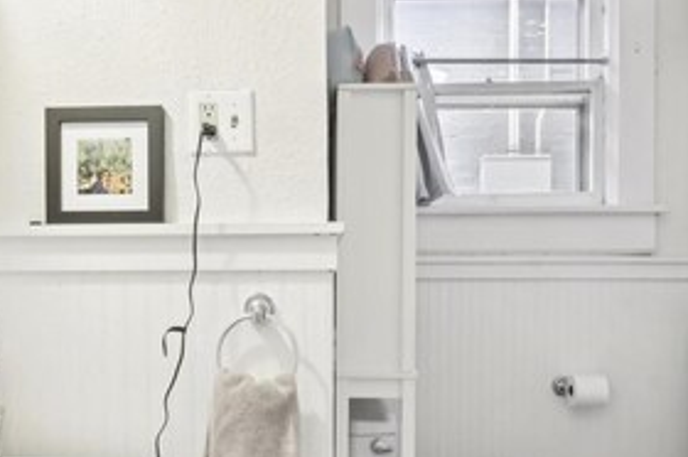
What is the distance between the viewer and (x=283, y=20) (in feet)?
4.23

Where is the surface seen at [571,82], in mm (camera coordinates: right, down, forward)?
(807, -510, 2617)

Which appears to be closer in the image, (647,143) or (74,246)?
(74,246)

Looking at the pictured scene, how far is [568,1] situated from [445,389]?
1.49 meters

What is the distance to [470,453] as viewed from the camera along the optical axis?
2.38 metres

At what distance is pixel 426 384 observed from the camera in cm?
241

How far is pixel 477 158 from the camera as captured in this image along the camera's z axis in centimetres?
264

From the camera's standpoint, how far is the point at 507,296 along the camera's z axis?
2.45m

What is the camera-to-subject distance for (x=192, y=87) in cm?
128

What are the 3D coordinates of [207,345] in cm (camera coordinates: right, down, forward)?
(-25, 21, 121)

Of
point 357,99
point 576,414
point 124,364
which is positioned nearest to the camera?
point 124,364

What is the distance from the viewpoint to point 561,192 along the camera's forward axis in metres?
2.59

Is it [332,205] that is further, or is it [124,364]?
[332,205]

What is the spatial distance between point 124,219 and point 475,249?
1.51 meters

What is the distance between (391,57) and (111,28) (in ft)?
2.22

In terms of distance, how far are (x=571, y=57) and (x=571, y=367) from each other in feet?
3.67

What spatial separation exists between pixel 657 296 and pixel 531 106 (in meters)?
0.82

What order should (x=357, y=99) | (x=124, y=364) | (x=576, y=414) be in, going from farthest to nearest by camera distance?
(x=576, y=414)
(x=357, y=99)
(x=124, y=364)

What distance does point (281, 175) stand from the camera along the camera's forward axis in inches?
49.8

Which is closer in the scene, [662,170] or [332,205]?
[332,205]

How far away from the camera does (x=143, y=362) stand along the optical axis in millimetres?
1209

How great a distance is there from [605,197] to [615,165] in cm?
11

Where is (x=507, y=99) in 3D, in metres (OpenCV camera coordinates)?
(0.60, -0.46, 2.68)
